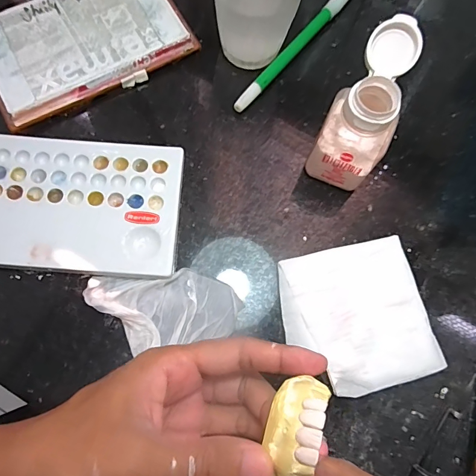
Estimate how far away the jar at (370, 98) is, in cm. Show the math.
Opposite edges: (410, 15), (334, 187)
Physical size ≈ 12.0 cm
Size in pixels = sqrt((410 - 334)^2 + (187 - 15)^2) = 188 px
Focal length ≈ 370 px
Depth = focal length * physical size / size in pixels = 370 * 12.0 / 188 = 23.6 cm
